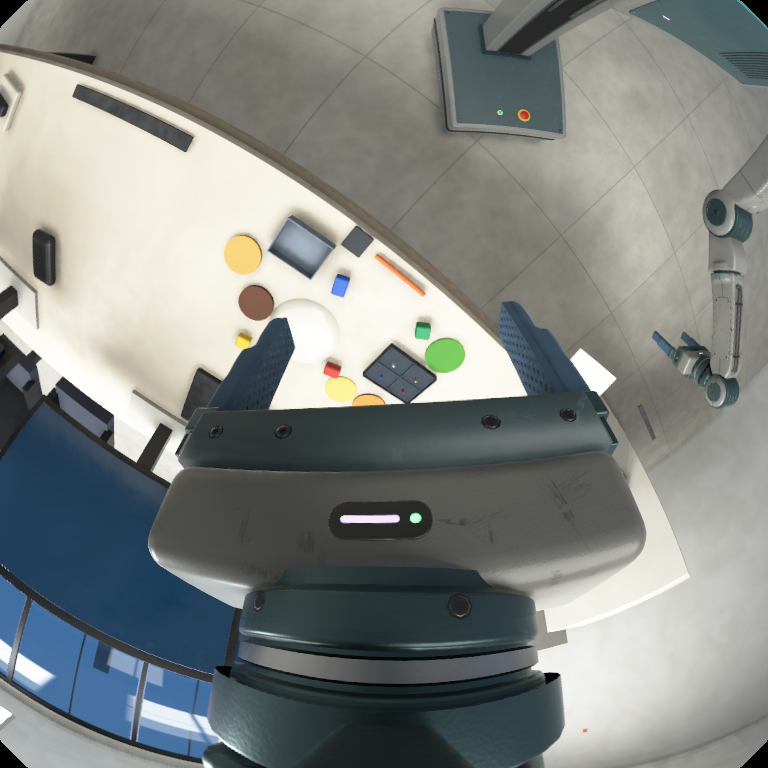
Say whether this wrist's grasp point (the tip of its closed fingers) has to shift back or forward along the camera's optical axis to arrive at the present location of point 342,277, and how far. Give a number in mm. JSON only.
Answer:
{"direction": "forward", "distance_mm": 498}

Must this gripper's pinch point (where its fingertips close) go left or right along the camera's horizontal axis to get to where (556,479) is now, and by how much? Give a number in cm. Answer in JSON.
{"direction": "right", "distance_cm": 3.0}

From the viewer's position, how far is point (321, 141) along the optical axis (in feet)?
3.391

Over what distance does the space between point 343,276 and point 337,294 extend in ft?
0.139

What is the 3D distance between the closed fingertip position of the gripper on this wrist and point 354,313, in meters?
0.596

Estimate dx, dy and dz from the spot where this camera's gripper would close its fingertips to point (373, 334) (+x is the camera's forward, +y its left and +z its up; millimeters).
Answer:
(611, 31, 91)

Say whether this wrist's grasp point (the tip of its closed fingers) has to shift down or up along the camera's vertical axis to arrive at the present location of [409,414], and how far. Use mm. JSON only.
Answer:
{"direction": "down", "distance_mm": 39}

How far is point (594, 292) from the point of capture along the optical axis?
140.5 cm

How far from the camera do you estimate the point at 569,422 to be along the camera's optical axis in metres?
0.067

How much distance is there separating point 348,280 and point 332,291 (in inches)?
1.73

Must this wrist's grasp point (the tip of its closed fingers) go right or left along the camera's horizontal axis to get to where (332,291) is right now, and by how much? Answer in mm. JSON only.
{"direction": "left", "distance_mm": 119}

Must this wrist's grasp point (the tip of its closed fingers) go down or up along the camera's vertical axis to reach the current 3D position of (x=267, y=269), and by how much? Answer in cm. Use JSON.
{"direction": "up", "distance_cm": 23.4}

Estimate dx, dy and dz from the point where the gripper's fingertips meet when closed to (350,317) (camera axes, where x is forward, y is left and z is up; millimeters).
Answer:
(583, 85, 128)

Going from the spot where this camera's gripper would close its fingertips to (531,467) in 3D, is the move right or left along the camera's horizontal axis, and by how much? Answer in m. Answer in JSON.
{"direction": "right", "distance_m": 0.025}

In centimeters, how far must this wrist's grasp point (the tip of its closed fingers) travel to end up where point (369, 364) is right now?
67.1

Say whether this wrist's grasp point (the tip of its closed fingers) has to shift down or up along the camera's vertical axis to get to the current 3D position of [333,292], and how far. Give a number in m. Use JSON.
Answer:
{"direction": "up", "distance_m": 0.171}

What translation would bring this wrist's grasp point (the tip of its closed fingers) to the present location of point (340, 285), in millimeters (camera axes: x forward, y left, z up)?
(502, 100, 184)

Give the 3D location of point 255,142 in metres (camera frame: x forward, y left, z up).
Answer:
(0.520, 0.287, 0.540)

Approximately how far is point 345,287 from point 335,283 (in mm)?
24

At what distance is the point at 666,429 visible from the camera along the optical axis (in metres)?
2.102
